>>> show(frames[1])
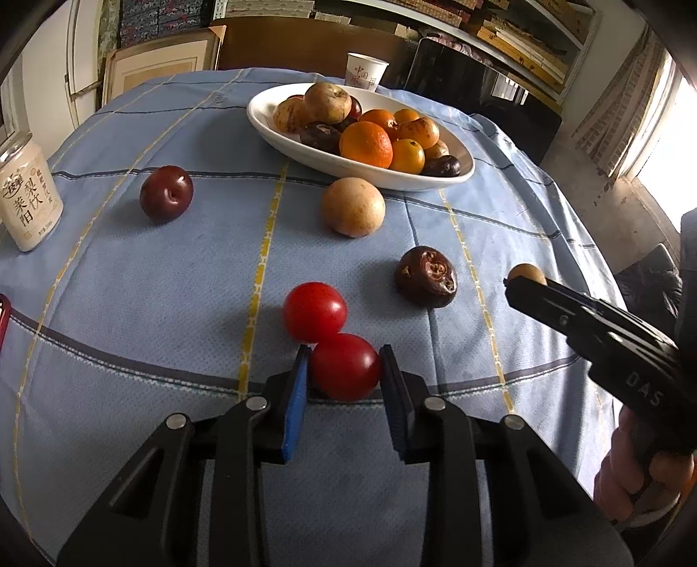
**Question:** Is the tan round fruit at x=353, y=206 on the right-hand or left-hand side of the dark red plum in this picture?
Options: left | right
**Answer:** right

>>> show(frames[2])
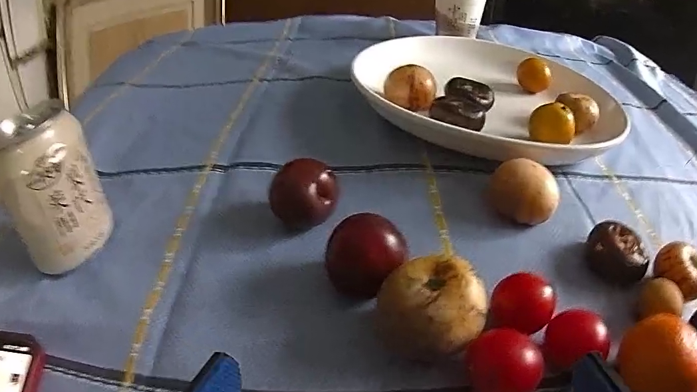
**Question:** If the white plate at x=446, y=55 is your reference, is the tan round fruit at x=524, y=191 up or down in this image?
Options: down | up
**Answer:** down

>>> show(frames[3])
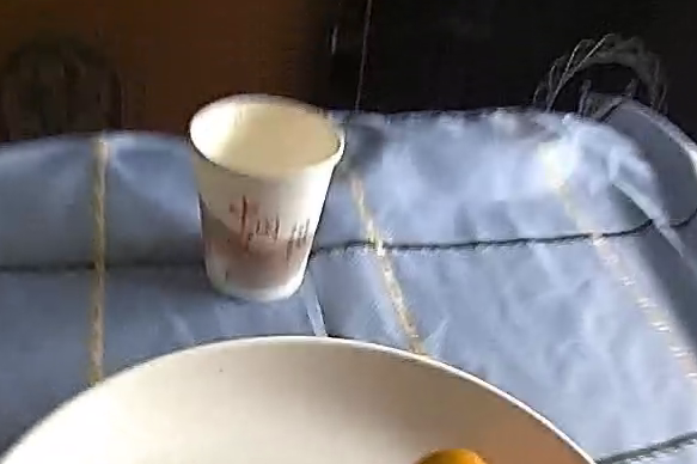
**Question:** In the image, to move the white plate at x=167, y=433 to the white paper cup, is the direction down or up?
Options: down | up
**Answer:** up

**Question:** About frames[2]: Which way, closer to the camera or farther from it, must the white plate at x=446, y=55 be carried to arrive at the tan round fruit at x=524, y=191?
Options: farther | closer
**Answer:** closer

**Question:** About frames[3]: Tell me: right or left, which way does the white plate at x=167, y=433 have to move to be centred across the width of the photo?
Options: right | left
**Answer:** right

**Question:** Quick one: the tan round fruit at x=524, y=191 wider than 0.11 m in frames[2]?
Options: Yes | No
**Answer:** No

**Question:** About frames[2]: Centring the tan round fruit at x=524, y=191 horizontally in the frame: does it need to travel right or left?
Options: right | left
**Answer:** left

